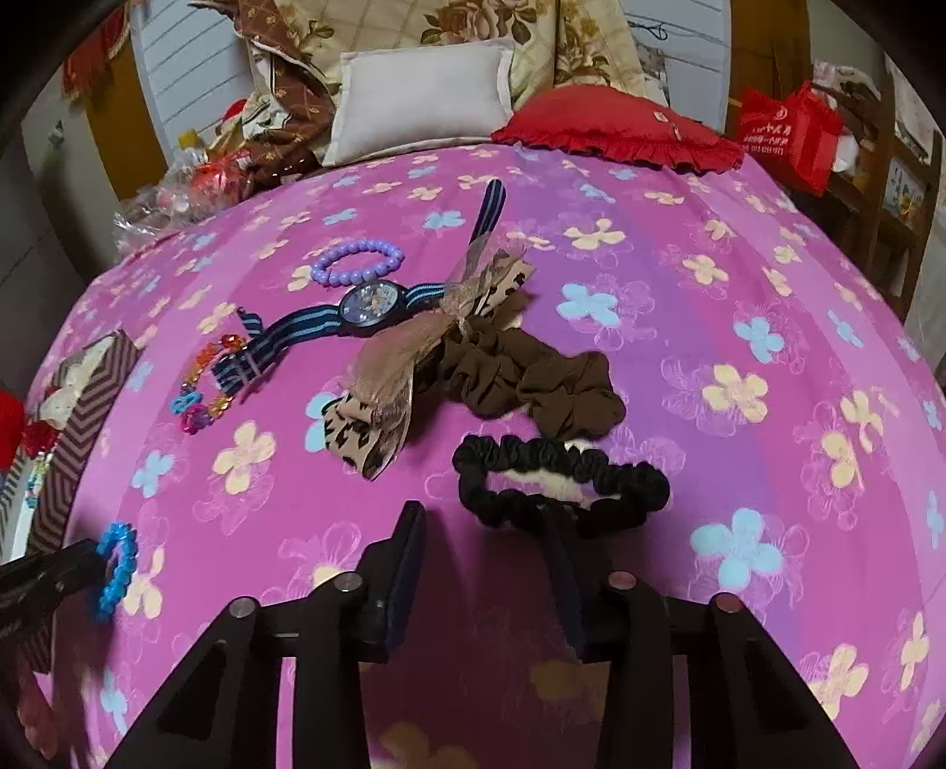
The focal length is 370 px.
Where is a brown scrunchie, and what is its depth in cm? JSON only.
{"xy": [494, 370], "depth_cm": 14.1}
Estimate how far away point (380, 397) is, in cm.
12.5
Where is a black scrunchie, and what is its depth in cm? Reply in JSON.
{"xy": [642, 487], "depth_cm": 12.0}
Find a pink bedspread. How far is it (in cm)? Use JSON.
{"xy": [790, 412], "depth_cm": 14.0}
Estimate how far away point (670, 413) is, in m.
0.149
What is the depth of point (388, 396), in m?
0.124
